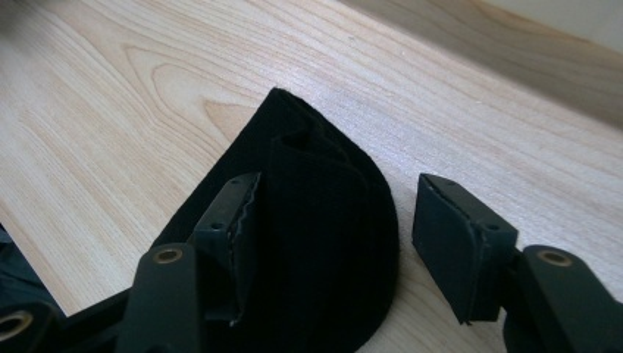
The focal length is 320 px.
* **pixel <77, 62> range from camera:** 195 millimeters
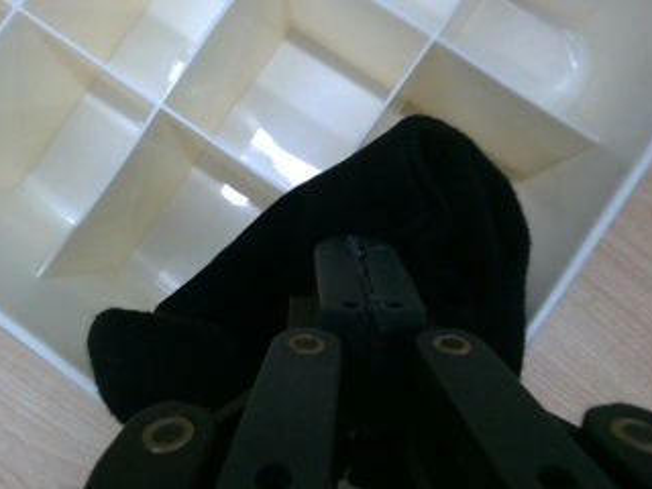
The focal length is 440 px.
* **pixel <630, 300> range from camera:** 174 millimeters
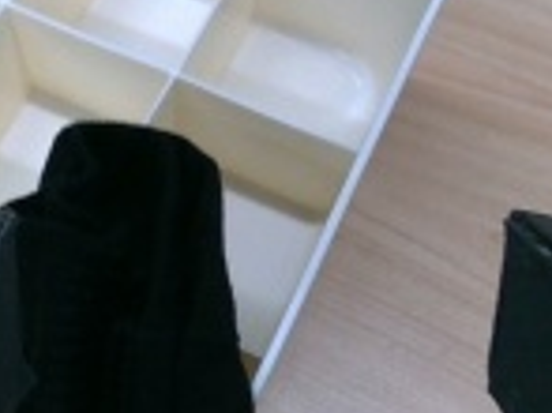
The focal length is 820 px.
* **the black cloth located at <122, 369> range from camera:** 174 millimeters
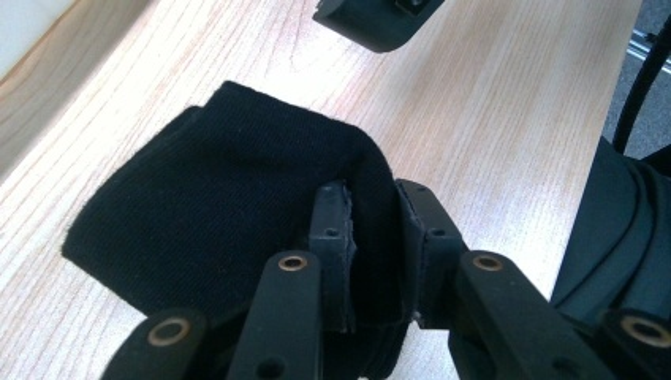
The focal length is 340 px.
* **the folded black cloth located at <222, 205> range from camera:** 84 millimeters
